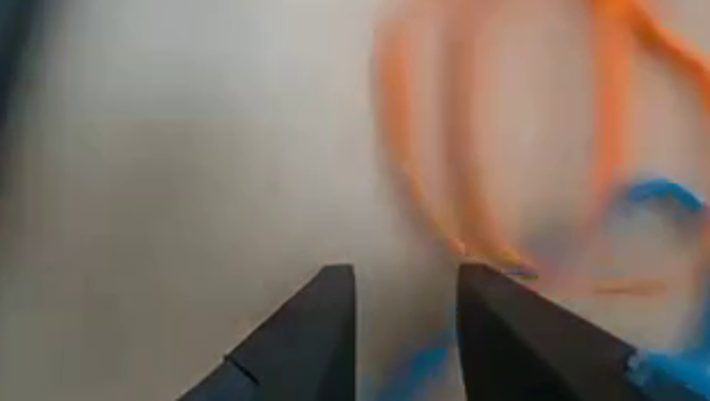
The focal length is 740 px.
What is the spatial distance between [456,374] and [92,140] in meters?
0.06

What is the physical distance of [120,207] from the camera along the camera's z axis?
0.330 feet

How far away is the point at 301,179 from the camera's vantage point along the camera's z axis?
0.11m

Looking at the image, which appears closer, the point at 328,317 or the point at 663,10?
the point at 328,317

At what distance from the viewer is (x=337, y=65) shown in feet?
0.35

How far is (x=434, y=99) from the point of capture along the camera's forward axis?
112 millimetres

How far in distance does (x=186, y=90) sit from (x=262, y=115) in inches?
0.44

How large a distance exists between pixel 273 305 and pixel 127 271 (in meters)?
0.02

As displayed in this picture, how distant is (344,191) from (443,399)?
0.116 feet

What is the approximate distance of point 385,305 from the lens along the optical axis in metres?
0.11

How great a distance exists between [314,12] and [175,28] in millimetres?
20

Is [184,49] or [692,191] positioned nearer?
[184,49]

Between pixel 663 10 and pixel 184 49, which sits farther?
pixel 663 10

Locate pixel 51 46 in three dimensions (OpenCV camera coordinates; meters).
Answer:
(-0.041, -0.021, 0.098)

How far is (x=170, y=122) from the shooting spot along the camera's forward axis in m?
0.10

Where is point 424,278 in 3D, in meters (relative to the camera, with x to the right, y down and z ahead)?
(0.010, 0.012, 0.112)

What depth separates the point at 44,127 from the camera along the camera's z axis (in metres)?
0.10

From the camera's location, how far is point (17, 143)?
0.10 metres

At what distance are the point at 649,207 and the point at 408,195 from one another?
0.04 m

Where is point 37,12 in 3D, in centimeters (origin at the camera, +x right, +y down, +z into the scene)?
(-4.2, -2.5, 9.7)

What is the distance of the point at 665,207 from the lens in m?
0.12
